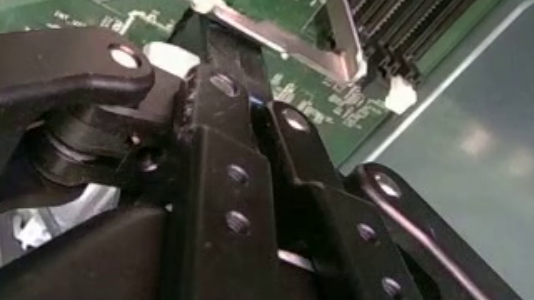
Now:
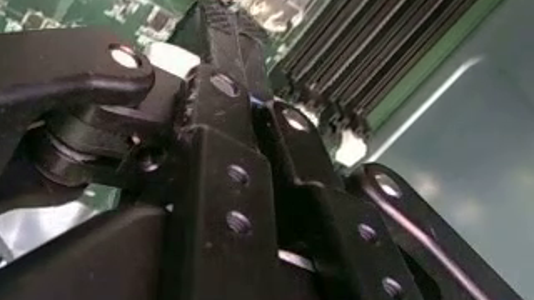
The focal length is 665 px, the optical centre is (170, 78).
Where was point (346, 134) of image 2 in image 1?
[395, 80]
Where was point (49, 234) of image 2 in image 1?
hidden
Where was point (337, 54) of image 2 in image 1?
out of view
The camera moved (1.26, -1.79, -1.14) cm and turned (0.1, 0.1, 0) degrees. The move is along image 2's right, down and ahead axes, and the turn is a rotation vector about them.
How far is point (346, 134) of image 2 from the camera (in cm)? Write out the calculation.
In image 1: (395, 80)
Lens distortion: small
With the camera's turn undone = (395, 80) rotated by (-0.1, -0.1, 0) degrees = (394, 81)
Parallax in y = 81 - 134 = -53 px
Pixels from centre = 81 - 78 = 3 px
Depth = (focal length · move down - pixels from centre · move ahead) / parallax = (665 · (-1.79) - 3 · (-1.14)) / (-53) = (-1190.35 - (-3.42)) / (-53) = -1186.93 / (-53) = 22.4 cm
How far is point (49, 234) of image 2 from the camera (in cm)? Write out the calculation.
In image 1: hidden, so can't triangulate
Depth by eye ≈ 28.3 cm
